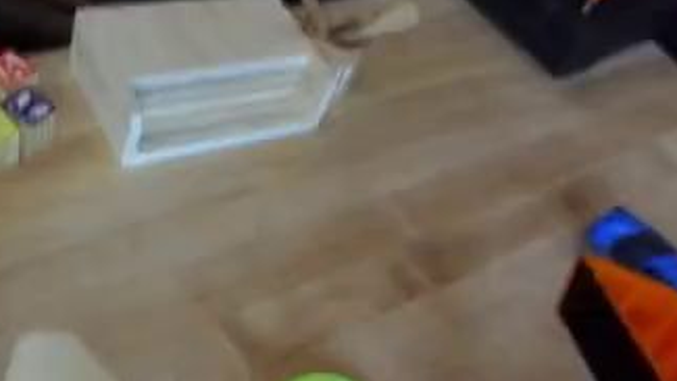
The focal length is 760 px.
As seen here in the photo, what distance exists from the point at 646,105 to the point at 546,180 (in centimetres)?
24.1

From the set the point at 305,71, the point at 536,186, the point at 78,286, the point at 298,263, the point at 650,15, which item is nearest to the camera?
the point at 78,286

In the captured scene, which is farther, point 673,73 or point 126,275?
point 673,73

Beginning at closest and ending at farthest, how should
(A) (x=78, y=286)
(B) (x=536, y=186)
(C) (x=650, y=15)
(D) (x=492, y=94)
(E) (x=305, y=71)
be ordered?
(A) (x=78, y=286)
(E) (x=305, y=71)
(B) (x=536, y=186)
(D) (x=492, y=94)
(C) (x=650, y=15)

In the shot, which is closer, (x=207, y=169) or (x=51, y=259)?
(x=51, y=259)

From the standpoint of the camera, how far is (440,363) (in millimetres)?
571

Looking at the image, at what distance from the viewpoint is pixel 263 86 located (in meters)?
0.64

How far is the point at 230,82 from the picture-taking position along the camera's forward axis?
622mm

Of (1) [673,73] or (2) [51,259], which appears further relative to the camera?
(1) [673,73]

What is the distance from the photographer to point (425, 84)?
0.80m

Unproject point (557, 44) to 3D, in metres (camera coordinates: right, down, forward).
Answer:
(0.224, -0.149, 0.865)

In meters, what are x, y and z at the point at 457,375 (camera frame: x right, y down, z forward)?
(0.086, 0.137, 0.569)

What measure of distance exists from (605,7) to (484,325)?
1.493 feet

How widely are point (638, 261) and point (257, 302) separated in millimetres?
346

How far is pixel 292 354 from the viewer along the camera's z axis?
0.52 m

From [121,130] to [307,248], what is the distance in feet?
0.55

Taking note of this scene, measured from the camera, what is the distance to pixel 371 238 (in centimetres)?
63.1

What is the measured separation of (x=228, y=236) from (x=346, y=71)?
199mm

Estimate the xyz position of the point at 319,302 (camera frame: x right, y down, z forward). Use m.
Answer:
(-0.014, 0.083, 0.564)

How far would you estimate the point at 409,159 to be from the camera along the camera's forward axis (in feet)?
2.35

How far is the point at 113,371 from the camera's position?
45.8cm

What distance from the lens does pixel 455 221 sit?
68.4 centimetres

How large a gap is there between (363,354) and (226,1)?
1.086ft
